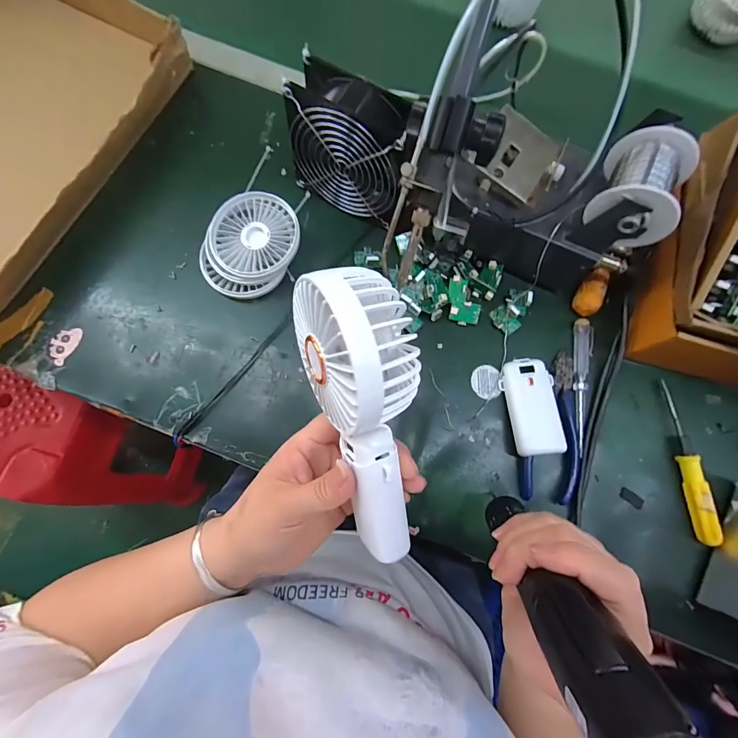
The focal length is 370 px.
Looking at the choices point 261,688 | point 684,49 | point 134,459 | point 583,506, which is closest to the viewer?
point 261,688

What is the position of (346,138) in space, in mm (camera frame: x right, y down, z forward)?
(-20, -207, 335)

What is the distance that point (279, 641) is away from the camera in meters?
0.24

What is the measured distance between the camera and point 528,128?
33.4 centimetres

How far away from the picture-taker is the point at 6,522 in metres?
0.98

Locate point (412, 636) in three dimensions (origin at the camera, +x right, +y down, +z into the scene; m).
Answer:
(0.034, 0.212, 0.296)

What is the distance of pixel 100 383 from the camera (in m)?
0.36

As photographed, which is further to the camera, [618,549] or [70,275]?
[70,275]

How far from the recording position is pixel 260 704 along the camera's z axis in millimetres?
208

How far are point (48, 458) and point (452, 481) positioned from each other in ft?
2.00

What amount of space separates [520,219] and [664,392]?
0.23 meters

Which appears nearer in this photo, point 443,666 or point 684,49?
point 443,666

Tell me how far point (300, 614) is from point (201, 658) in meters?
0.07

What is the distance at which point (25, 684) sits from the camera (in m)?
0.21

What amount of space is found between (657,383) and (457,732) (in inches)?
14.09

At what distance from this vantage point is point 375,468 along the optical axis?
0.21 meters

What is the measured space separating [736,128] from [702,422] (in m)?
0.27

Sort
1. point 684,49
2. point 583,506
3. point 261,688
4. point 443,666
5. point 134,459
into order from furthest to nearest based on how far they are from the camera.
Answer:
1. point 134,459
2. point 684,49
3. point 583,506
4. point 443,666
5. point 261,688

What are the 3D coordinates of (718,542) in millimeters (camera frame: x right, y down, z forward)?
(324, 161, 345)

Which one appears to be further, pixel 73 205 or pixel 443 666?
pixel 73 205

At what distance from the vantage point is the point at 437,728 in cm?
21.9

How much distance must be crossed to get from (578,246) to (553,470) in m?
0.22

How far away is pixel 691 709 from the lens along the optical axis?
593mm
